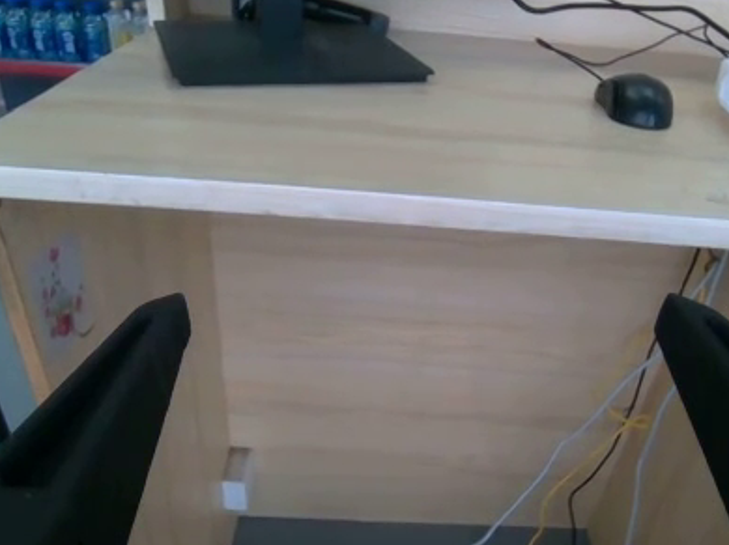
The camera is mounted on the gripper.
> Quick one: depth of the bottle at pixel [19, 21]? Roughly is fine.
~166 cm
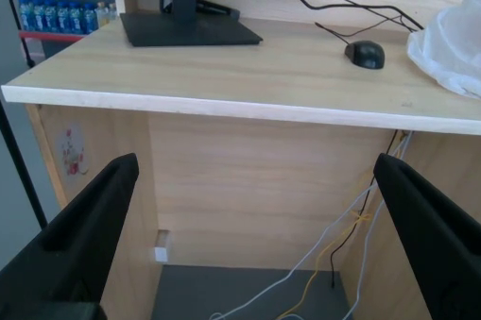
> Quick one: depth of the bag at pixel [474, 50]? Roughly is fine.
~41 cm
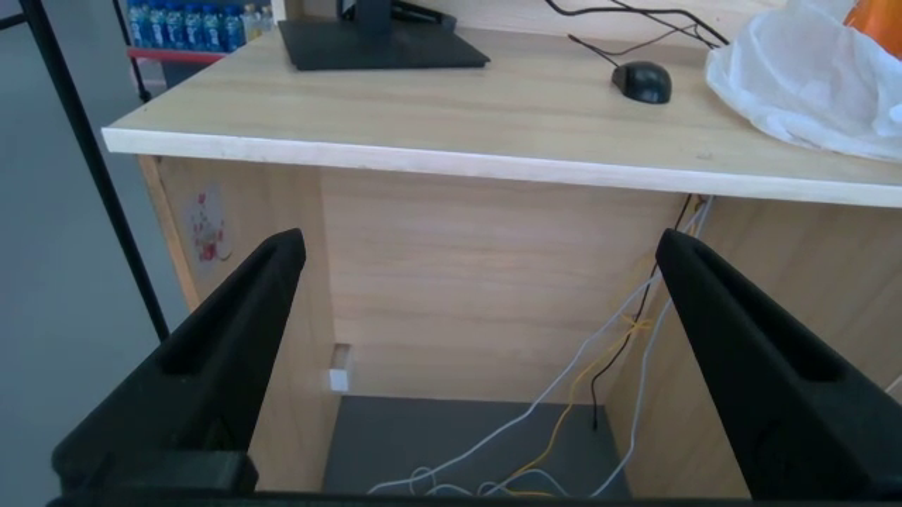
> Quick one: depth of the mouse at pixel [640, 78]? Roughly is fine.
~49 cm
